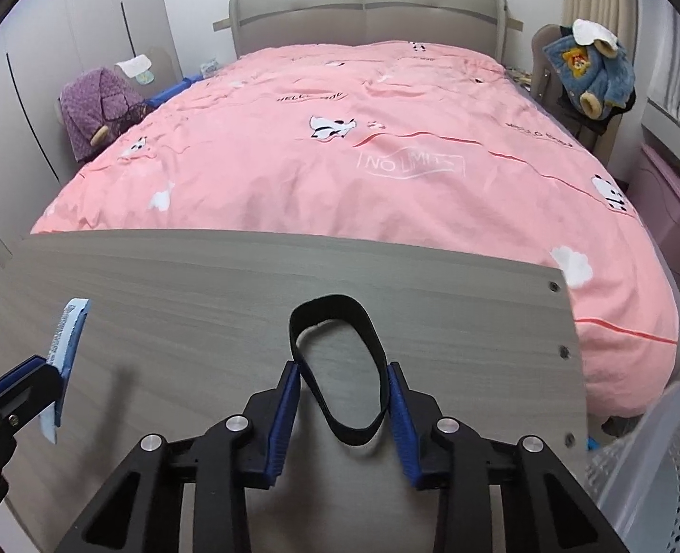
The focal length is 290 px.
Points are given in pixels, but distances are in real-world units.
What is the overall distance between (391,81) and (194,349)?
889 millimetres

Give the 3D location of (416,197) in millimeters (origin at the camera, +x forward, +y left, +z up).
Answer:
(316, -86, 91)

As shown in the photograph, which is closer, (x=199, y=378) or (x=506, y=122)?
(x=199, y=378)

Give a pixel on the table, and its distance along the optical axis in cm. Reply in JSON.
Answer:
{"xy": [176, 287], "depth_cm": 17.5}

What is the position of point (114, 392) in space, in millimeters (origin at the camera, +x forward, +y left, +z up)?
(130, 141, -69)

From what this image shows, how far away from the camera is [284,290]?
16.6 centimetres

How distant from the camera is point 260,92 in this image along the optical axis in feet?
2.29

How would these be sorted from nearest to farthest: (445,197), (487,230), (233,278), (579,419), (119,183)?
(579,419) < (233,278) < (487,230) < (445,197) < (119,183)

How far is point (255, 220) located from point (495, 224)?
26.4 cm

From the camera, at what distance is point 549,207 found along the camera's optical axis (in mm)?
297

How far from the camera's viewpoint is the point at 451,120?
0.39 m

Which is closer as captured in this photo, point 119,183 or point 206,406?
point 206,406

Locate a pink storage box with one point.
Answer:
(675,216)

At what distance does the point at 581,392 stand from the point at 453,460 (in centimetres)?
11.7

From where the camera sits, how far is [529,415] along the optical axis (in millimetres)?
109

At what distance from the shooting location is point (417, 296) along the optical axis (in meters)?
0.16

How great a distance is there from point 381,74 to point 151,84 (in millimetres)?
1575

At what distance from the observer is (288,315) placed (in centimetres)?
15.6

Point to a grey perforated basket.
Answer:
(665, 463)

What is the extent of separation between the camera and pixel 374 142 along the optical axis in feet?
1.28
